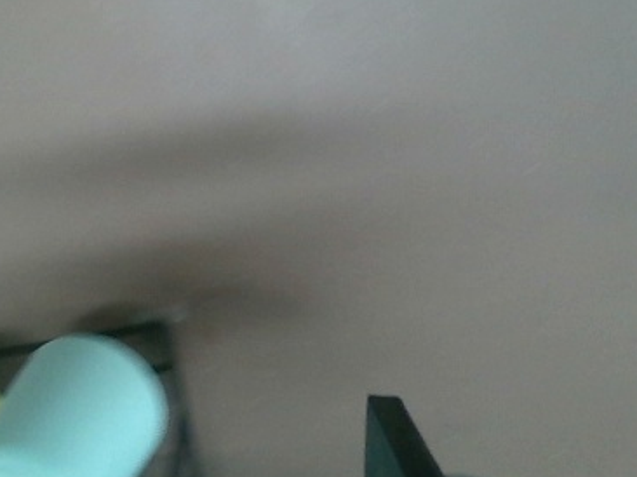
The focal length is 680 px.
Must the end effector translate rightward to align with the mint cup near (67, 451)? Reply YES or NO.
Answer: NO.
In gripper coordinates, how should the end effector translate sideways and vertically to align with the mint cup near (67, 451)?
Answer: Move the gripper 48 mm to the left and 65 mm down.
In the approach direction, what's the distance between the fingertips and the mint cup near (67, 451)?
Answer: 95 mm or so.
